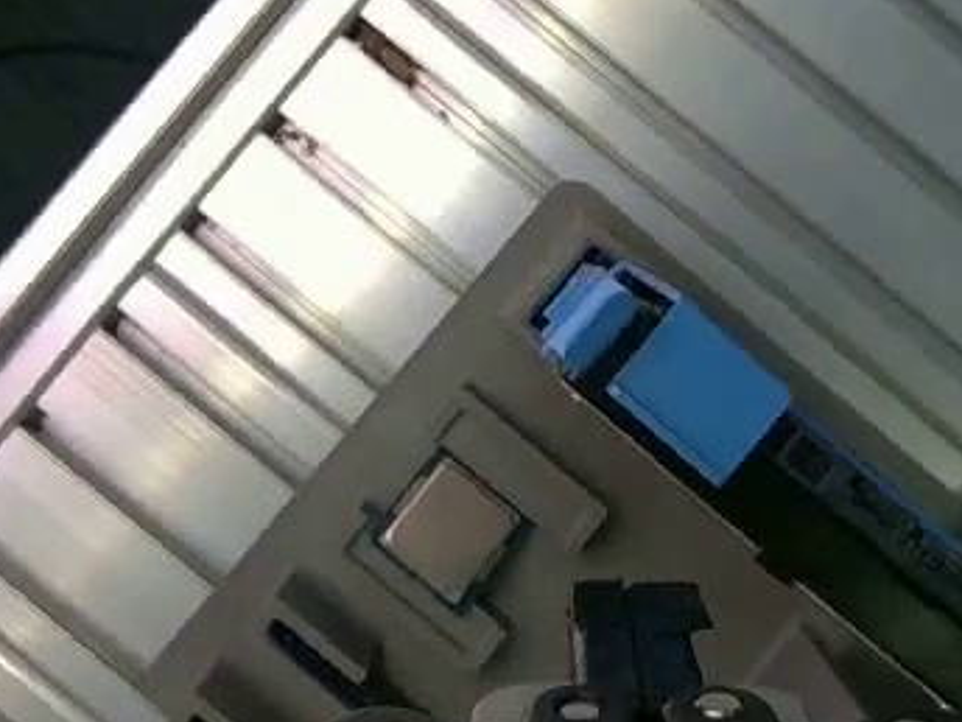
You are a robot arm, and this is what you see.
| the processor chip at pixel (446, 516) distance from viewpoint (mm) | 331 |
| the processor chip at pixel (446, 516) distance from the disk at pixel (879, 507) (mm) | 167 |
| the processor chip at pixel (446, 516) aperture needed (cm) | 3 |
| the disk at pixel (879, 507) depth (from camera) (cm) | 20 |
